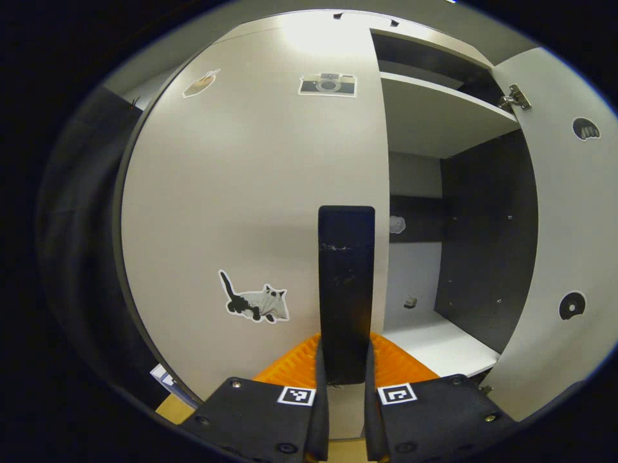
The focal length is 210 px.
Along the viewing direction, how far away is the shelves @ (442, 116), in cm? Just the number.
21.3
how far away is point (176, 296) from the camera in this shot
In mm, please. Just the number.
149
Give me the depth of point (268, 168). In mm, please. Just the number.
143
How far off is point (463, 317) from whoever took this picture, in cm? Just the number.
31.4
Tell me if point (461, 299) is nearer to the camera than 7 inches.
no
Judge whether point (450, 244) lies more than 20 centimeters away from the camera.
yes
